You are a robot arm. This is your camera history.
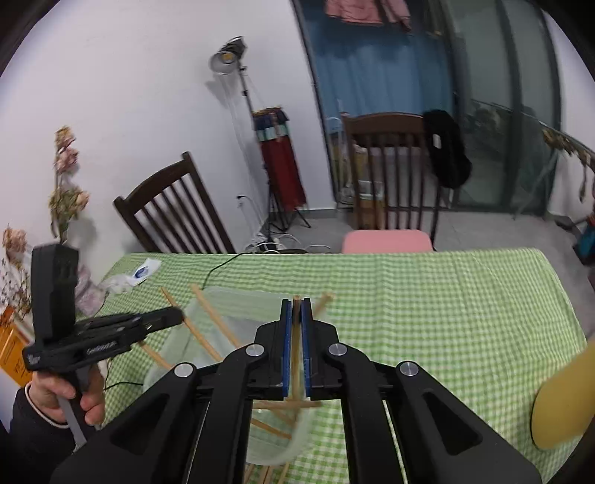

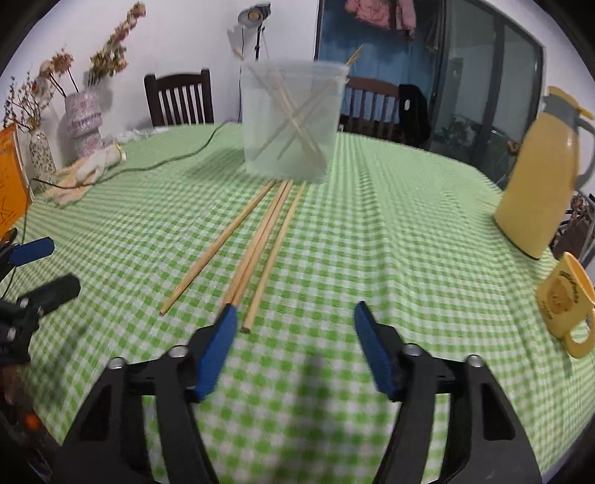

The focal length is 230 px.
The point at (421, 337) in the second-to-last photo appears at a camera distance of 29.6 cm.
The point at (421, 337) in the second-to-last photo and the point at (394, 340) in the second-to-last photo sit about 4.5 cm from each other.
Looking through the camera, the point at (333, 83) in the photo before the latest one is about 224.6 cm away.
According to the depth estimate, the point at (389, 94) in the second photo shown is 86.1 cm from the camera.
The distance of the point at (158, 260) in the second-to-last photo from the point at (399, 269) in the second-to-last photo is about 67.1 cm.
